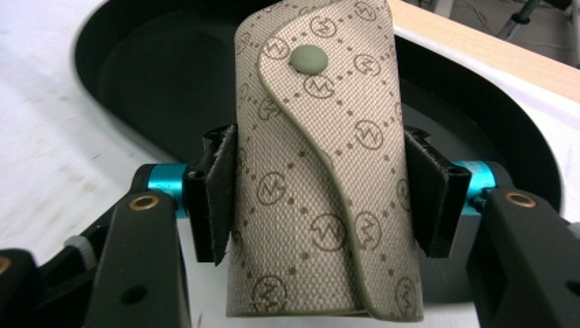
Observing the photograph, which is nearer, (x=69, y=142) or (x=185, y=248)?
(x=185, y=248)

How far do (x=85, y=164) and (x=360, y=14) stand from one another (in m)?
0.168

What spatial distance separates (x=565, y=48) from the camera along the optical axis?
1.240 m

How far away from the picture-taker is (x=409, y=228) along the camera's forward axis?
0.092m

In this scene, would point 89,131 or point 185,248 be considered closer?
point 185,248

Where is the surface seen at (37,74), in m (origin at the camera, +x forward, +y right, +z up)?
(0.205, -0.175, 0.062)

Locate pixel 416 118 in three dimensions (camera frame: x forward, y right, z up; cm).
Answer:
(20.2, 8.7, 3.1)

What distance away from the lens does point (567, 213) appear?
17.3 centimetres

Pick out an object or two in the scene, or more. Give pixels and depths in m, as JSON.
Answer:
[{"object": "beige patterned pouch", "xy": [322, 170], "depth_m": 0.088}]

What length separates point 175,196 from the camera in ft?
0.263

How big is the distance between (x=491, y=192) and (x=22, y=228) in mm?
205

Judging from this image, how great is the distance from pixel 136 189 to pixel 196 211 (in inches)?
0.69

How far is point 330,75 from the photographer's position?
0.321 ft

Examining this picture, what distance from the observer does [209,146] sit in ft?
0.308

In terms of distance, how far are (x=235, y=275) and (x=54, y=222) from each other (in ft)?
0.411

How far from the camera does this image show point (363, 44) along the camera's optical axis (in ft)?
0.344

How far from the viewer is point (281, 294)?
80mm

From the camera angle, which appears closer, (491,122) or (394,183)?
(394,183)
